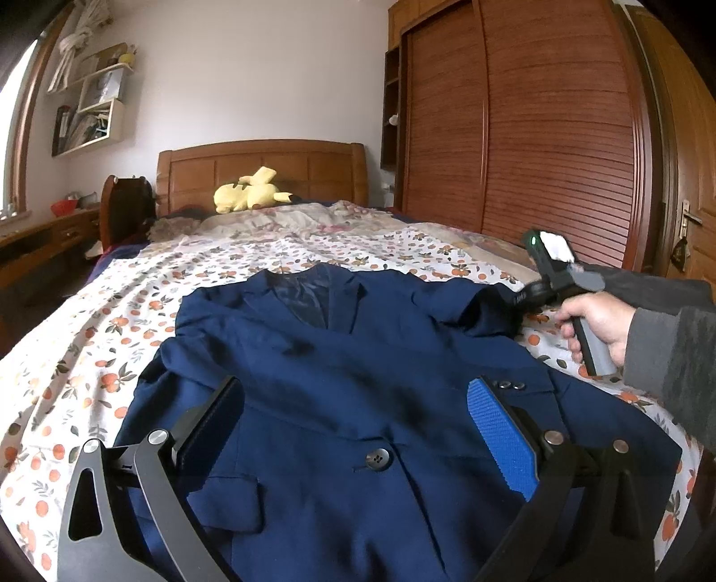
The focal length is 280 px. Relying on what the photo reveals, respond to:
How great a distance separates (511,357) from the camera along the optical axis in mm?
297

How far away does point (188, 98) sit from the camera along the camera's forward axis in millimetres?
1250

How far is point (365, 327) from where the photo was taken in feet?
1.322

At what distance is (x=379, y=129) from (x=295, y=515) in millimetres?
2306

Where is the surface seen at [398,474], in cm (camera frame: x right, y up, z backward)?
(3.0, -12.3, -16.6)

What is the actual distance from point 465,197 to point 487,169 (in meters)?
0.198

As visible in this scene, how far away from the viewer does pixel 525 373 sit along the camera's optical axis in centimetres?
25.7

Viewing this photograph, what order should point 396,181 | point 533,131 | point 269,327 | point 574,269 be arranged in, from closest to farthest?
point 574,269 < point 269,327 < point 533,131 < point 396,181

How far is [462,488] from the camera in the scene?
143 millimetres

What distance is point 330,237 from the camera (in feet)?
3.249

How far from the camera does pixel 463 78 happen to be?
94.7 cm

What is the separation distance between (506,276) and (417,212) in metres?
1.079

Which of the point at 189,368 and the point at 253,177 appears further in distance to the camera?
the point at 253,177

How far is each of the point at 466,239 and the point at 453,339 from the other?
1.920 ft

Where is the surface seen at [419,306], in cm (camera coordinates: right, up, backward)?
(10.3, -0.9, -44.1)

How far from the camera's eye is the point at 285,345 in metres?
0.316

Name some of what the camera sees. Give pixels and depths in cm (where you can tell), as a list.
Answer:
- tall wooden wardrobe [537, 134]: 70.8 cm
- wooden headboard [270, 161]: 160.8 cm
- bed sheet [112, 323]
- navy blue suit jacket [313, 340]: 34.9 cm
- yellow plush toy [249, 194]: 144.8 cm
- desk [35, 241]

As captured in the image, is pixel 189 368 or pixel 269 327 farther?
pixel 269 327
